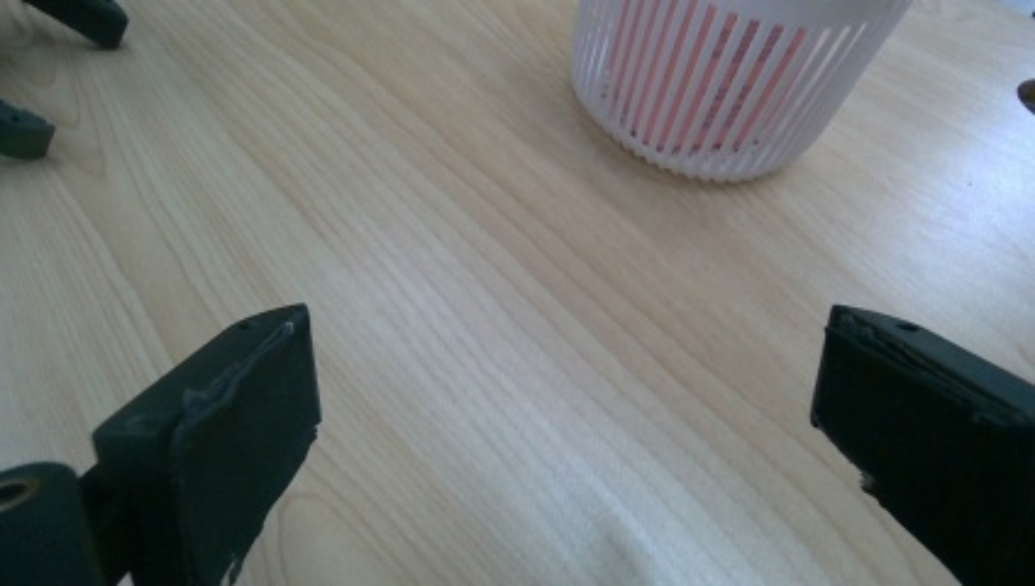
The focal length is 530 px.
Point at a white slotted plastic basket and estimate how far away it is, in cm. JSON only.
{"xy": [714, 81], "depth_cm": 19.2}
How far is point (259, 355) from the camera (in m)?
0.073
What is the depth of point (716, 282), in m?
0.210
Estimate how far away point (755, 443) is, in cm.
17.4
